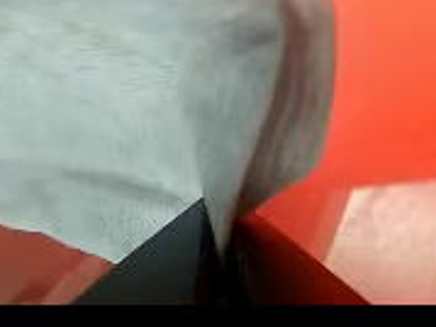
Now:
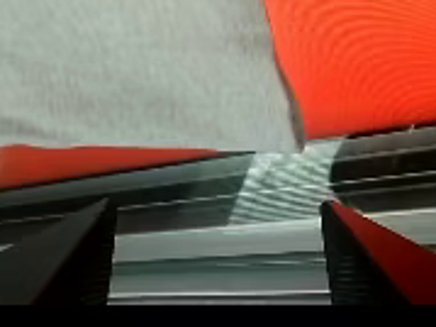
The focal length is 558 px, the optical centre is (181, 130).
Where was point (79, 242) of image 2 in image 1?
on the gripper
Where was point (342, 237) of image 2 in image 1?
on the gripper
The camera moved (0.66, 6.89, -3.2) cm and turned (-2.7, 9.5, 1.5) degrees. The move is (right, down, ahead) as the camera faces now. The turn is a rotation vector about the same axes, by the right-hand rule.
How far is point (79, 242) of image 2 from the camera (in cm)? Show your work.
Same point in image 1: it moves with the camera, so can't triangulate
Depth by eye ≈ 14.3 cm
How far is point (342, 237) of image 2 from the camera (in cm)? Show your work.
Same point in image 1: it moves with the camera, so can't triangulate
Depth by eye ≈ 15.8 cm
